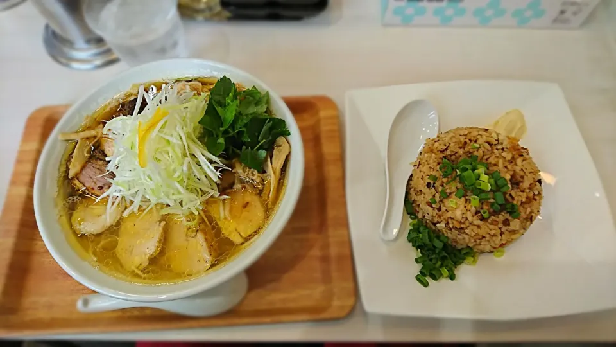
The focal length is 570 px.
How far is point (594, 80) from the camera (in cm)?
61.8
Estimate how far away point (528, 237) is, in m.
0.498
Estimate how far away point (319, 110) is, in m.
0.577
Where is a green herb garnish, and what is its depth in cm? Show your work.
Pixel: (240, 123)
Edge pixels: (212, 88), (265, 155)
Apparent size = sqrt((265 - 212)^2 + (155 - 88)^2) = 85 px
Physical size: about 6.6 cm
Depth = focal length * physical size / apparent size = 570 * 6.6 / 85 = 44.3 cm
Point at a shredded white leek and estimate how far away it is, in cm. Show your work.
Pixel: (164, 154)
Edge pixels: (162, 212), (172, 83)
Apparent size = sqrt((172 - 162)^2 + (212 - 83)^2) = 129 px
Physical size: about 9.9 cm
Depth = focal length * physical size / apparent size = 570 * 9.9 / 129 = 43.7 cm
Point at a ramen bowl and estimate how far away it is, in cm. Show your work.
Pixel: (174, 288)
Edge pixels: (42, 236), (296, 126)
Apparent size = sqrt((296 - 42)^2 + (236 - 126)^2) = 277 px
Physical size: about 20.8 cm
Depth = focal length * physical size / apparent size = 570 * 20.8 / 277 = 42.8 cm
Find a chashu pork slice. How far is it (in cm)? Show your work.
Pixel: (140, 239)
Edge pixels: (126, 269), (154, 207)
Apparent size = sqrt((154 - 126)^2 + (269 - 207)^2) = 68 px
Physical size: about 5.3 cm
Depth = focal length * physical size / apparent size = 570 * 5.3 / 68 = 44.4 cm
